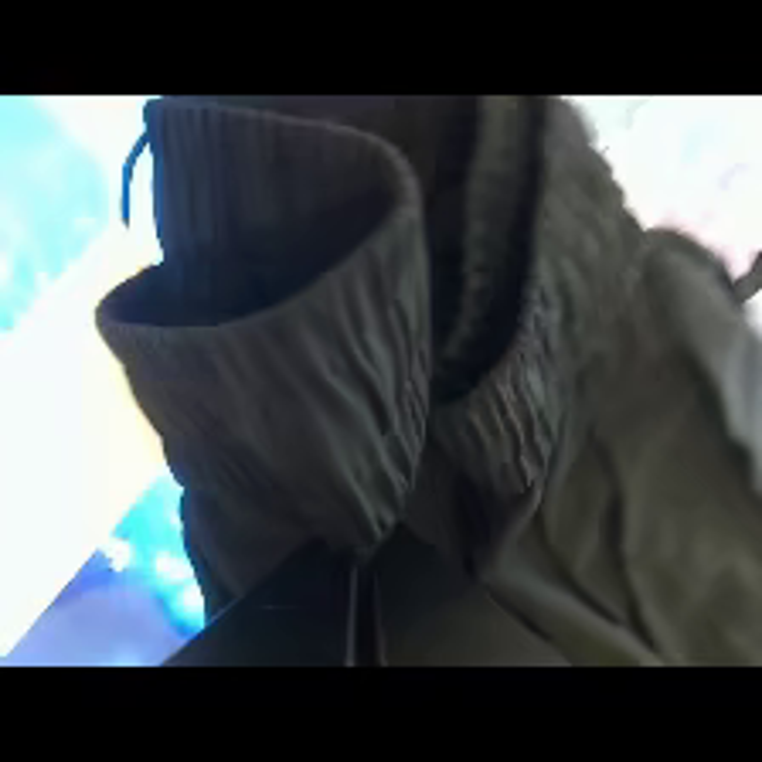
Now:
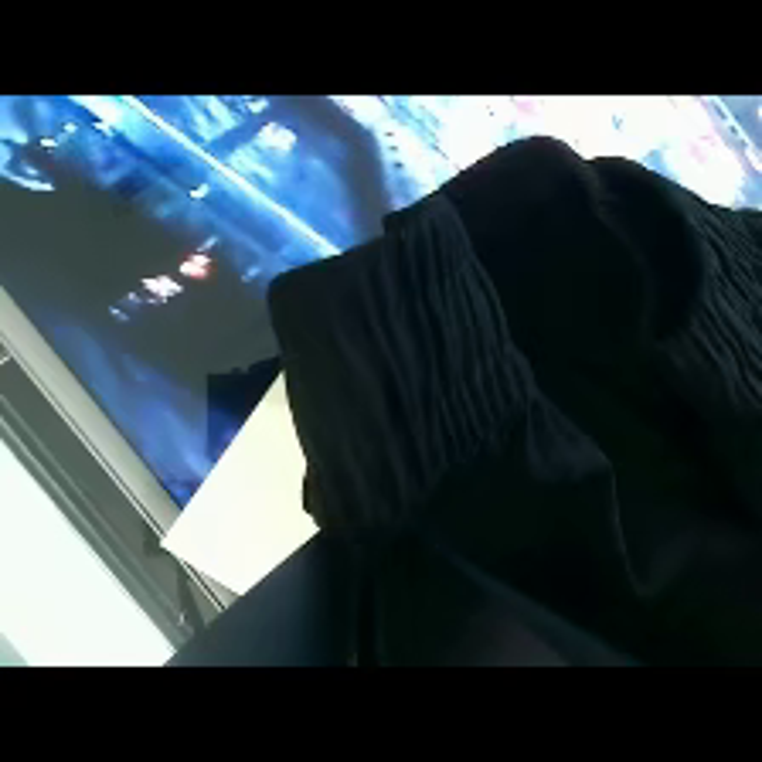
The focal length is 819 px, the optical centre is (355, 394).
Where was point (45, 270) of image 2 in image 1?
out of view
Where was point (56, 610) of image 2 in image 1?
out of view
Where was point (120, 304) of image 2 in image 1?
out of view
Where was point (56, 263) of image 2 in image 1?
out of view
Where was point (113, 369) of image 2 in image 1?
out of view
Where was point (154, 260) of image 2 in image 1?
out of view
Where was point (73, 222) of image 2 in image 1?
out of view
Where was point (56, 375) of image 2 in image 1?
out of view
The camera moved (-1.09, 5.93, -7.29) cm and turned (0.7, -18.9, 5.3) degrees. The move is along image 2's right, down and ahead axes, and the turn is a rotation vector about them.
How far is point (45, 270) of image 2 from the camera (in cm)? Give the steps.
Same point in image 1: out of view, so can't triangulate
Estimated depth ≈ 29.5 cm
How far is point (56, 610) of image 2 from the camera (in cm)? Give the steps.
Same point in image 1: out of view, so can't triangulate
Estimated depth ≈ 29.5 cm
